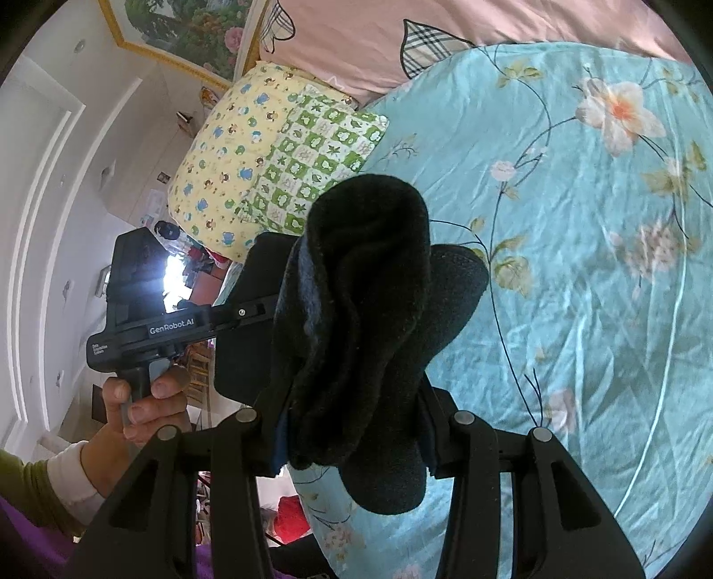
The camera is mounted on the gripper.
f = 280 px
1. What's the depth to the point at (304, 456) (centimeters)?
about 8.7 cm
2. I'm checking: the yellow pillow near (222, 151) further than 100 cm from the camera? True or false?
false
3. What depth does the camera see the point at (436, 137) at (centimeters)?
about 34.0 cm
4. So how far away from us is the pants near (366, 285) in this picture (centimeters)?
about 9.4 cm
